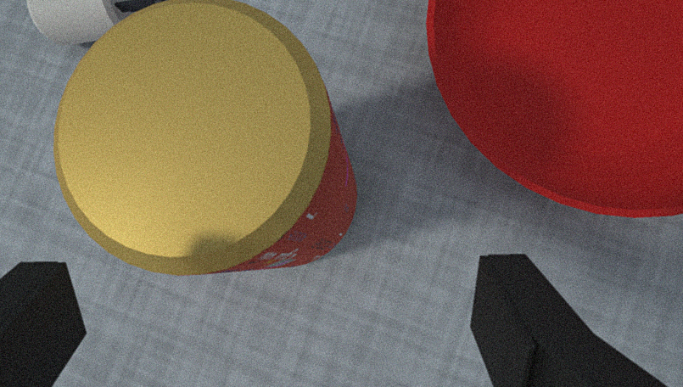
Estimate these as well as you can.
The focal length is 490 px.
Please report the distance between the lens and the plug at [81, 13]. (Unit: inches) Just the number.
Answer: 9
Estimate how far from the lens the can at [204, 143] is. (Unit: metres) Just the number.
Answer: 0.11
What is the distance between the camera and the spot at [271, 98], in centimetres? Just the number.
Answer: 11
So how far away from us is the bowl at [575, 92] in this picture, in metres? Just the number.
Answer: 0.22
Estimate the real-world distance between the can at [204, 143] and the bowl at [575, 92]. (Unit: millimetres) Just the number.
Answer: 179
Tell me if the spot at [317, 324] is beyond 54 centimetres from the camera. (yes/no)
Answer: no
